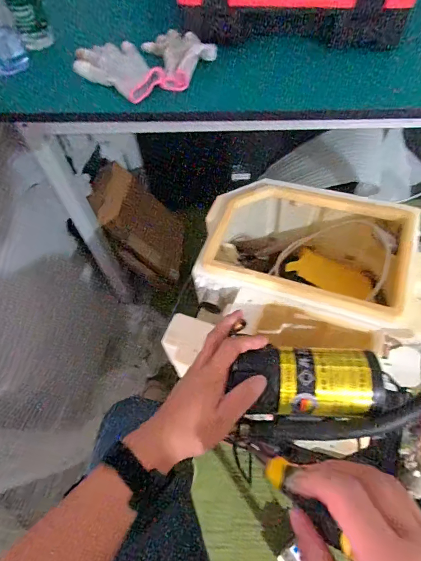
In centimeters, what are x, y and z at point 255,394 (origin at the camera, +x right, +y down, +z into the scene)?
(4.5, 11.5, 35.0)

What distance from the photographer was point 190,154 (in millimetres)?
1287

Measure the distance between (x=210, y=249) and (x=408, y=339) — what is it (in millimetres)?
314

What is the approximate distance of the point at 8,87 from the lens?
608 millimetres

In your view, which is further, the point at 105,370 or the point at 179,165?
the point at 179,165

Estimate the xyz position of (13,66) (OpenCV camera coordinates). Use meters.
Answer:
(-0.348, -0.377, 0.611)

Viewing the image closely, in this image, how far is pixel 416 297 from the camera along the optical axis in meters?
0.492

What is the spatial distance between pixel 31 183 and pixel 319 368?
68.7cm

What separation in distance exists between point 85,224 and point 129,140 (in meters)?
0.436

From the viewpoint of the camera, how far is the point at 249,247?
786 mm

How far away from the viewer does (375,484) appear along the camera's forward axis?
0.700ft

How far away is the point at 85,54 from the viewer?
0.597 meters

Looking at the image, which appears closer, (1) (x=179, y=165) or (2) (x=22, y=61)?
(2) (x=22, y=61)

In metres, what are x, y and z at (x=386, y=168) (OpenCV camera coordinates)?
(0.593, -0.380, 1.173)

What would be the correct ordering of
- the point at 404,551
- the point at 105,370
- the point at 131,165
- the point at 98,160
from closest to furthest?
the point at 404,551 < the point at 105,370 < the point at 98,160 < the point at 131,165

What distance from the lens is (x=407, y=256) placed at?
530 millimetres

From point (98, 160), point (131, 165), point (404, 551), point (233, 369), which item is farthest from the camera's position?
point (131, 165)

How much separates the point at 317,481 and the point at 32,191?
771 millimetres

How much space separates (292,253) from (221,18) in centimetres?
43.3

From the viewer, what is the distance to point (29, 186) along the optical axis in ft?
2.425

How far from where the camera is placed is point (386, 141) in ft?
3.613

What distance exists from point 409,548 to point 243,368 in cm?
20.2

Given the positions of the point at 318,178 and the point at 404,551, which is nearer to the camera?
the point at 404,551
